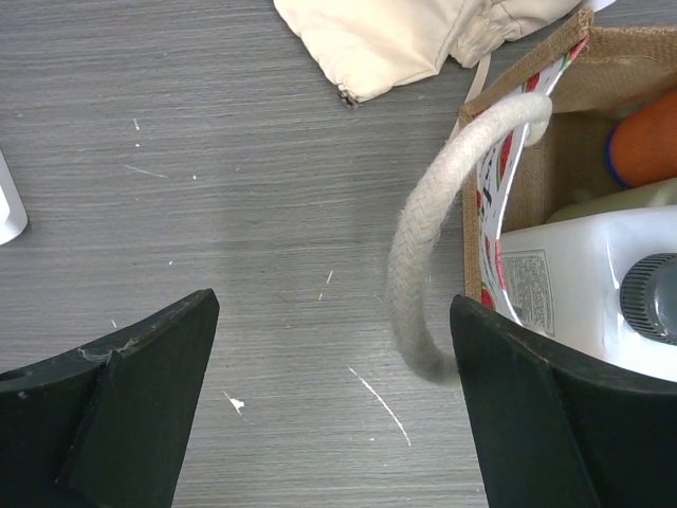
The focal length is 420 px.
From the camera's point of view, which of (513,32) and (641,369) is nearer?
(641,369)

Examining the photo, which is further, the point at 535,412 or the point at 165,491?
the point at 165,491

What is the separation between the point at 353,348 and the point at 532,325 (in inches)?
5.80

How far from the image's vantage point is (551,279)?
20.2 centimetres

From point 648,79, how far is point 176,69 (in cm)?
33.0

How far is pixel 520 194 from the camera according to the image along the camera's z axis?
0.33 m

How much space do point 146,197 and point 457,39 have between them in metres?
0.28

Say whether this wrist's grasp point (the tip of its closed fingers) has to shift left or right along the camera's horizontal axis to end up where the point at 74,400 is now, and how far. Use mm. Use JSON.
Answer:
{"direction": "left", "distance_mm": 42}

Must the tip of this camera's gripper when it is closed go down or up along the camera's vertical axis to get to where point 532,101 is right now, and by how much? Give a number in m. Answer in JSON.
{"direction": "up", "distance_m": 0.075}

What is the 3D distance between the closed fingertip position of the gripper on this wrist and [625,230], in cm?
12.6

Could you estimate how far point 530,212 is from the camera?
0.33 m

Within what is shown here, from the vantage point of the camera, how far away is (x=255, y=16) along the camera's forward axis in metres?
0.34

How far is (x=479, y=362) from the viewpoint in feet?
0.39

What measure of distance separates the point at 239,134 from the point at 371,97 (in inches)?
4.37

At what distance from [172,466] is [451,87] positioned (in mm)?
325

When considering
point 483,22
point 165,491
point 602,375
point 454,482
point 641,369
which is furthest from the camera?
point 454,482

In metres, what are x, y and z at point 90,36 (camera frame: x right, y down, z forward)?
(-0.209, -0.185, 0.344)

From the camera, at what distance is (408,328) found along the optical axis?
0.12 metres

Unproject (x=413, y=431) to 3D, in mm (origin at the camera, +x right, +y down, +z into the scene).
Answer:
(60, 140, 330)

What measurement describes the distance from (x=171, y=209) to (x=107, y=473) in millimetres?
287

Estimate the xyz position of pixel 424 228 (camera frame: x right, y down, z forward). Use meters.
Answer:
(0.024, -0.008, 0.117)

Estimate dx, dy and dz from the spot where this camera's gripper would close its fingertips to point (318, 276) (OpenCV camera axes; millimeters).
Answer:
(-14, 0, 185)

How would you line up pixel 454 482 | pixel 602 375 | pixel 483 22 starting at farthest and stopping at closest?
pixel 454 482, pixel 483 22, pixel 602 375

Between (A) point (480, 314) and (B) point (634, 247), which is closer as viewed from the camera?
(A) point (480, 314)

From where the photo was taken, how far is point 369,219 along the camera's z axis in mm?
334

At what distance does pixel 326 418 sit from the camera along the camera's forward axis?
33.2 cm

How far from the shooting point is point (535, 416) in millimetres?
87
